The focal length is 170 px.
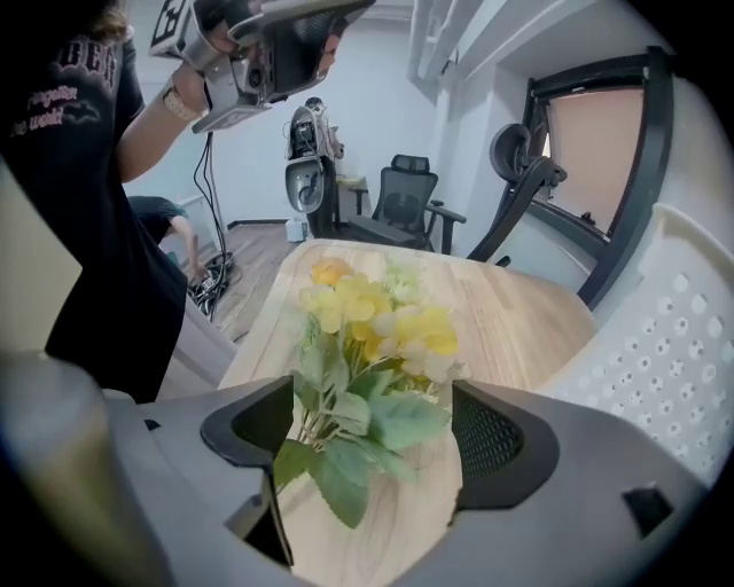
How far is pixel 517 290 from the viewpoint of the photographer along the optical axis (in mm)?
300

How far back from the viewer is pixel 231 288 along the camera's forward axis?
1.329 metres

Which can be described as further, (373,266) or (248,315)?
(248,315)

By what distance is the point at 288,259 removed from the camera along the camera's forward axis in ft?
1.071

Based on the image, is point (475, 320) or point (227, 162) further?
point (227, 162)

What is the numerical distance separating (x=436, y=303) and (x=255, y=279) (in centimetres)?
166.8

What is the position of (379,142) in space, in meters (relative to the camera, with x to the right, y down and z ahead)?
(0.122, -1.739, 1.586)

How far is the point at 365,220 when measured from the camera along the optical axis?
55.1 cm

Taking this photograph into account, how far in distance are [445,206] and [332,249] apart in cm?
162.8

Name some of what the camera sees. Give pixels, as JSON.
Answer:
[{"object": "flowers", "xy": [373, 344]}]

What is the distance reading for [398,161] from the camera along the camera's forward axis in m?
1.335

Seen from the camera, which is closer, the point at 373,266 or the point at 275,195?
the point at 373,266

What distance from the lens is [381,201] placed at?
147.8 centimetres

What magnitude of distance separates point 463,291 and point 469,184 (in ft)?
4.013

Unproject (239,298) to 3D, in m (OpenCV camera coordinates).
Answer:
(-1.074, 0.021, 1.252)

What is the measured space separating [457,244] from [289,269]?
1362mm

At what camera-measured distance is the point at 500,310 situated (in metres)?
0.254

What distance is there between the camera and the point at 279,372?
16.6cm
